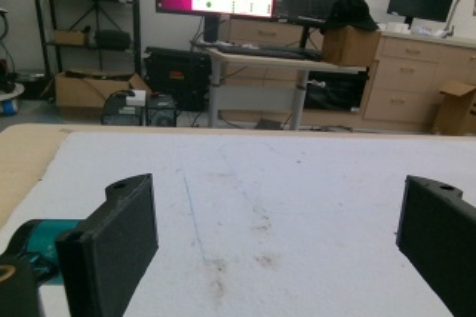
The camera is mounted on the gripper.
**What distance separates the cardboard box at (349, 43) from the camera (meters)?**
1.56

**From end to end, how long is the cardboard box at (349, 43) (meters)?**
0.28

